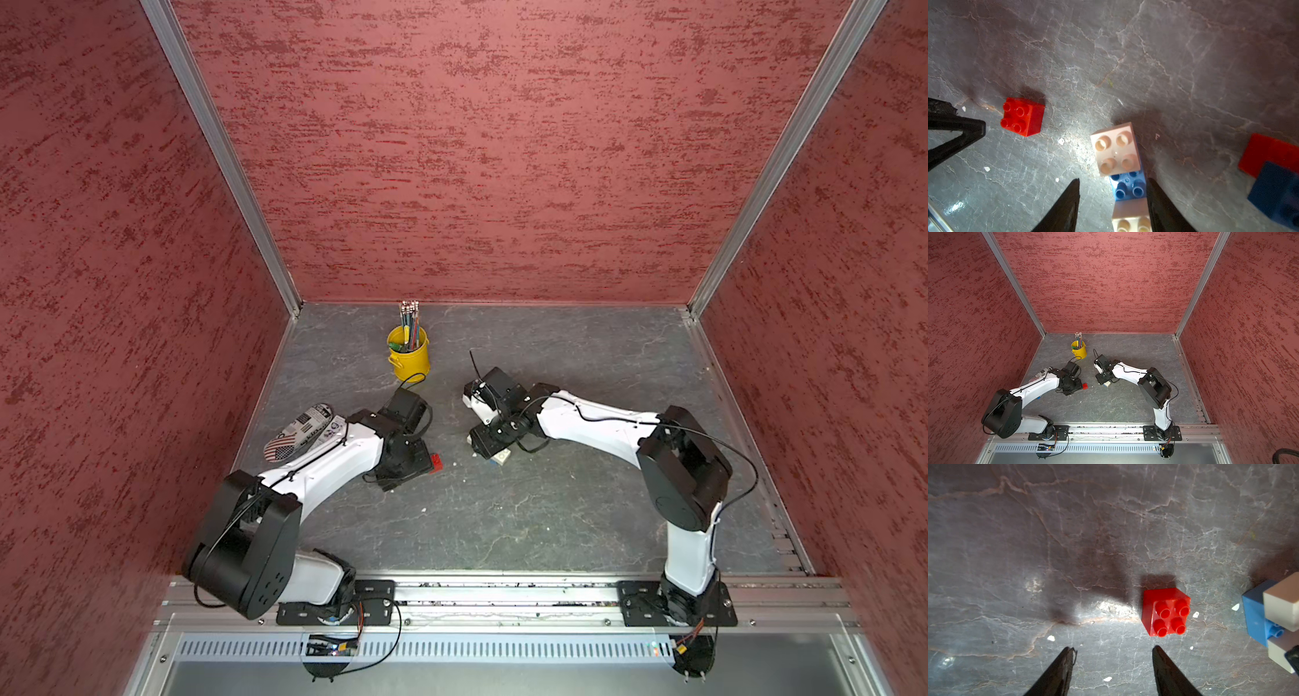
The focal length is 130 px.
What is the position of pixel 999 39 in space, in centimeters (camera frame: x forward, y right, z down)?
(15.3, -13.1, -8.1)

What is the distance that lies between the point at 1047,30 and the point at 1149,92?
12.5cm

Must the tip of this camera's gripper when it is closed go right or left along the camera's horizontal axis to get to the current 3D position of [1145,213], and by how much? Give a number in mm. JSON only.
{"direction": "right", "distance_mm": 25}

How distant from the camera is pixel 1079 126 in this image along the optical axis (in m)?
0.143

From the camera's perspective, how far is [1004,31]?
0.151 meters

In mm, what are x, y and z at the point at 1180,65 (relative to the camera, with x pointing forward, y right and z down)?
(119, 63, -41)

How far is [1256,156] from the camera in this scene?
104 millimetres

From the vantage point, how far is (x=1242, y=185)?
4.64 inches

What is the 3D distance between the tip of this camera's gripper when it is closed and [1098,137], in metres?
0.036

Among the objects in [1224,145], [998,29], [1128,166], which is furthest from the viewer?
[998,29]

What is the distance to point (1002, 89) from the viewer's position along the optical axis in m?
0.158

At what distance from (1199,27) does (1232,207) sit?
0.514 ft

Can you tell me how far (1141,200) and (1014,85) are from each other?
0.176m

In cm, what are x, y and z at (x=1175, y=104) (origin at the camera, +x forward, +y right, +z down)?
(12.3, 6.1, -0.8)

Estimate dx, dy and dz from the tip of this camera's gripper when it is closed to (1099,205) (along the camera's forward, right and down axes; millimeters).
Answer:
(50, -13, 45)

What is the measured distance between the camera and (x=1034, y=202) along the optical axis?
0.529ft

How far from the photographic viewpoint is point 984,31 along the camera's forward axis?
0.156m

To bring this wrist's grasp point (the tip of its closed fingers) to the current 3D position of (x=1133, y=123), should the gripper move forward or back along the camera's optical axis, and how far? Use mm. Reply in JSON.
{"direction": "forward", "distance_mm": 36}

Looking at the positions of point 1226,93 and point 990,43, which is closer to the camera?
point 1226,93

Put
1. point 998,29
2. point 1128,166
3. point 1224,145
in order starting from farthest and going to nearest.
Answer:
point 998,29 > point 1224,145 > point 1128,166

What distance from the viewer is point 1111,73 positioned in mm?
132

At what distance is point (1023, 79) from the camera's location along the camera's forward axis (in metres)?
0.151

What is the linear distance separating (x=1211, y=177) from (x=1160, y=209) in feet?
0.262

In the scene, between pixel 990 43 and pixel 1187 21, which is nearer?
pixel 1187 21

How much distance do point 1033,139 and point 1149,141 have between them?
5.26 inches

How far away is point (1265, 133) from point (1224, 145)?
0.032 metres
